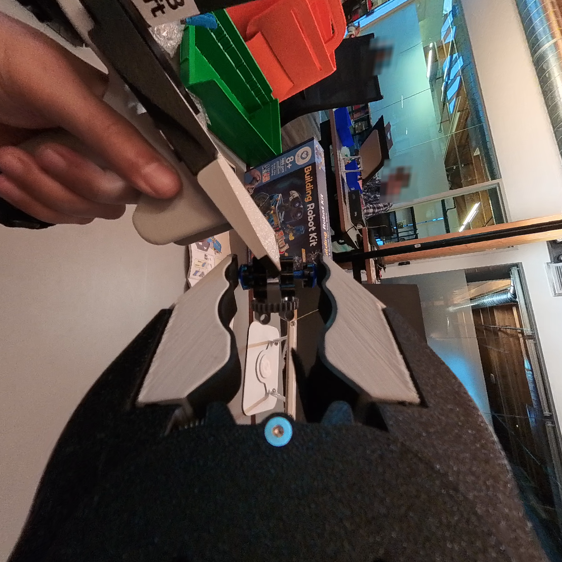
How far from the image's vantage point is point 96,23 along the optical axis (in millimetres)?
89

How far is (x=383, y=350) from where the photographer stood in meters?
0.075

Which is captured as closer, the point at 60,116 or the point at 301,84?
the point at 60,116

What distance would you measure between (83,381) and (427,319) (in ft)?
13.004

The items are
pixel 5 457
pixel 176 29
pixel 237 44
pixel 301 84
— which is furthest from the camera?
pixel 301 84

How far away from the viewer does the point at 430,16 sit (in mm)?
3992

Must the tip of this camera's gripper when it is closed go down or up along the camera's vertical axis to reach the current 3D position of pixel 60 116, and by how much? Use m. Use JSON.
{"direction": "up", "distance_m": 0.053}

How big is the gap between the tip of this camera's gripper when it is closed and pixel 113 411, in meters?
0.113

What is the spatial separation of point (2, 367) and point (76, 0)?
1.034 ft

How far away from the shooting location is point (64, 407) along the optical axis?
0.275 meters

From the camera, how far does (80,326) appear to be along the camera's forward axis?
0.298 meters

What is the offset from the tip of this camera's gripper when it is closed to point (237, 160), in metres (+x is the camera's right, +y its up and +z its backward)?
(-0.121, 0.325, -0.511)

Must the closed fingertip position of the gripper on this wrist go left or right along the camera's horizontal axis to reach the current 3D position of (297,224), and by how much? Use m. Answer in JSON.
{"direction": "right", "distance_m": 0.040}

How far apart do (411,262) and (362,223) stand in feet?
6.129

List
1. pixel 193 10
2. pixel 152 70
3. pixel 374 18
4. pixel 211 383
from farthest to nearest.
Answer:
pixel 374 18 > pixel 193 10 > pixel 152 70 > pixel 211 383

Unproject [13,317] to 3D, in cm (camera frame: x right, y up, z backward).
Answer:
(-28.1, -3.8, -24.7)

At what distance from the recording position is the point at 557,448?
8.922ft

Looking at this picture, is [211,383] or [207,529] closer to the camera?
[207,529]

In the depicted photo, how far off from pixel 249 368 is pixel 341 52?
1.528m

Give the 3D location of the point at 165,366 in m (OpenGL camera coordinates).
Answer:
(-0.034, -0.025, -0.070)

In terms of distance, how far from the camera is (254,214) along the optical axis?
0.392ft

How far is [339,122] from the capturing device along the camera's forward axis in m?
2.076

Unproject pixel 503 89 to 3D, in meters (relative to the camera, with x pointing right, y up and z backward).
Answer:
(3.070, 2.642, -3.252)

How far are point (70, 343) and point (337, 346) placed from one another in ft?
1.149

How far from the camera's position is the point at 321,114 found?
4.268 m

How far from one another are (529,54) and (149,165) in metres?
5.448

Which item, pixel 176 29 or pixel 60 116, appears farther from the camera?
pixel 176 29
